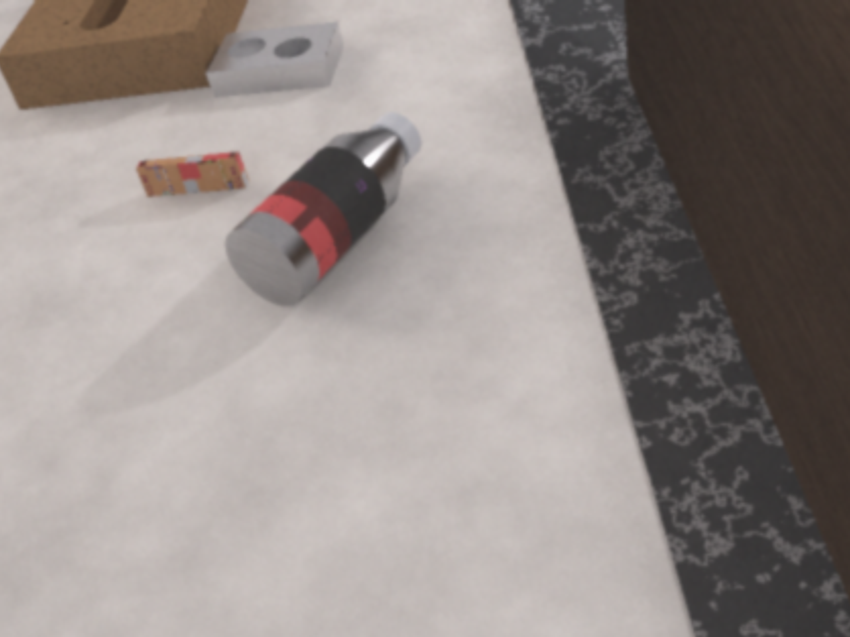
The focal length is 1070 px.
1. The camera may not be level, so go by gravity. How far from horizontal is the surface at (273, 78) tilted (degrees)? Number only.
89
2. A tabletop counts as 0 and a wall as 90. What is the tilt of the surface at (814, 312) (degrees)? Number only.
90
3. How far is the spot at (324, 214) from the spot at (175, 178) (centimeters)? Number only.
15.1
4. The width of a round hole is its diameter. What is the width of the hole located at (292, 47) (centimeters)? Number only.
2.8
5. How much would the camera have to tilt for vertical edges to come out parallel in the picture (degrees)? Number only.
41
